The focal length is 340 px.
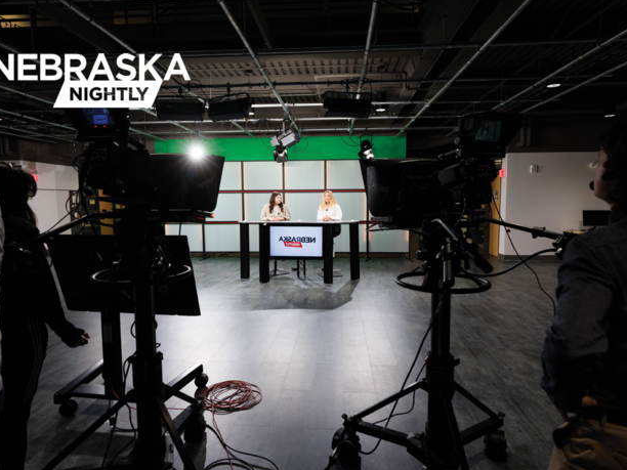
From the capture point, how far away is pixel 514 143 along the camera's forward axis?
7010 mm

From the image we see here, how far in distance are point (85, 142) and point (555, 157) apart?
8317mm

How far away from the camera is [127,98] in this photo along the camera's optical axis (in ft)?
14.5

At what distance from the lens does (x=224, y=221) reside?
8.53 m

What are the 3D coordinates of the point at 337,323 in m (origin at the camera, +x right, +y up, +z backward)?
(0.27, -0.96, -3.71)

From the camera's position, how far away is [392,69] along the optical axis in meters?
5.61

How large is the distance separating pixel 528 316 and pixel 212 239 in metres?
6.94

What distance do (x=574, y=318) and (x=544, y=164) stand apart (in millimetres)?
7836

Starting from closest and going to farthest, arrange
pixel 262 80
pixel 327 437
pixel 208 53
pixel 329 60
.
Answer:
pixel 327 437, pixel 208 53, pixel 329 60, pixel 262 80

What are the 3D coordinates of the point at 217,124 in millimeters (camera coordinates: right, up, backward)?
(-2365, 2762, -8408)

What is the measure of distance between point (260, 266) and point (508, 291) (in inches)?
150

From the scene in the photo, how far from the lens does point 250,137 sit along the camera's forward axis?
28.5 ft

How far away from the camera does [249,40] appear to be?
180 inches

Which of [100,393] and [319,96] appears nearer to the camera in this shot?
[100,393]

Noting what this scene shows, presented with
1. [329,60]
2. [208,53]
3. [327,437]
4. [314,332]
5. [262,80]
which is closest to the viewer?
[327,437]

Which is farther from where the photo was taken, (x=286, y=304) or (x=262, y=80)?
(x=262, y=80)

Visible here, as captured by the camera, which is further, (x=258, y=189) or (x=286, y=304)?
(x=258, y=189)

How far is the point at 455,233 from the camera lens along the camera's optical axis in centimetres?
120

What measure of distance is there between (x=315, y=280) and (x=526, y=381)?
12.1 feet

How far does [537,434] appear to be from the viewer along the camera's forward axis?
1.89 metres

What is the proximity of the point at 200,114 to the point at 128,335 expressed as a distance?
3613 millimetres

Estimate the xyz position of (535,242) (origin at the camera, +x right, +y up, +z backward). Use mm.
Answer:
(4804, -148, -7148)

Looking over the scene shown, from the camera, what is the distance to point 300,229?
553 centimetres
